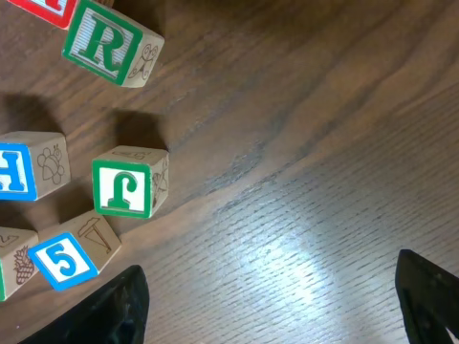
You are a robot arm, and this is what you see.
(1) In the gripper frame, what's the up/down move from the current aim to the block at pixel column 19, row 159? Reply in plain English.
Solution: Looking through the wrist camera, the vertical separation between the gripper's forward line and the block at pixel column 19, row 159 is 13 mm up.
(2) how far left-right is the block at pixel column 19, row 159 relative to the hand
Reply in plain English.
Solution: The lateral shift required before the jaws line up with the block at pixel column 19, row 159 is 121 mm left.
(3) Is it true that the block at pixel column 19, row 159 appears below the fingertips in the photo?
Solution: No.
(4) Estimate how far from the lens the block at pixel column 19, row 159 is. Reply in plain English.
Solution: From where the picture was taken, the block at pixel column 19, row 159 is about 152 mm away.
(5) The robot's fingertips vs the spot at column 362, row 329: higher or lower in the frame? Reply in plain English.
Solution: The robot's fingertips are higher in the frame.
